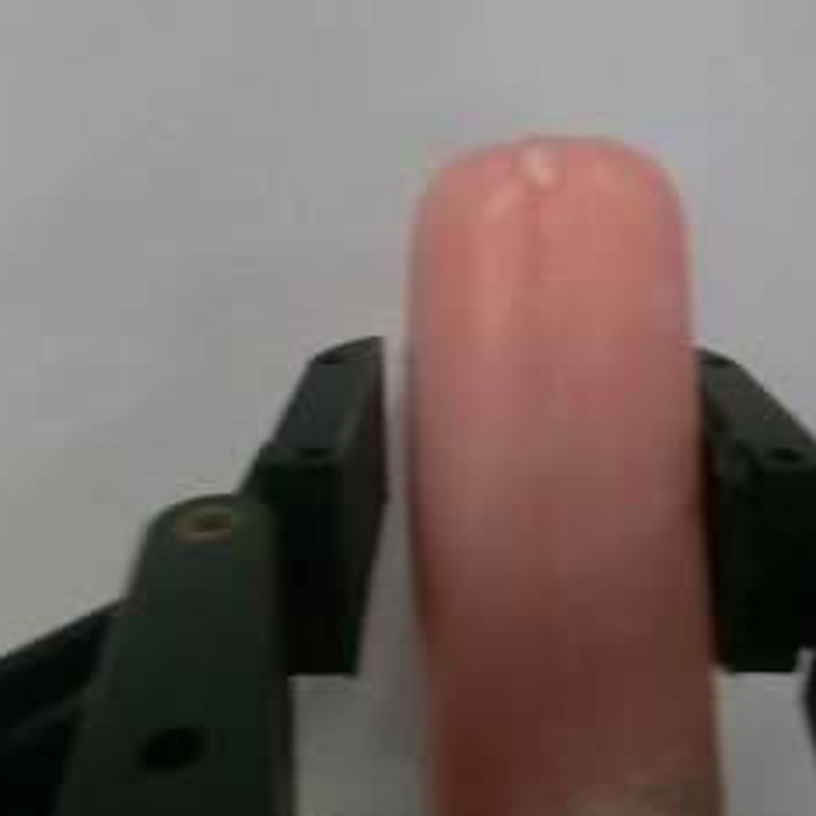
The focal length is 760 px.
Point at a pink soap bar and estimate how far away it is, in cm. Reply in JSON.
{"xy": [558, 537], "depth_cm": 7.8}
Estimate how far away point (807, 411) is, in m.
0.133
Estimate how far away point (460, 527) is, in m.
0.081
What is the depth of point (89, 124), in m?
0.128
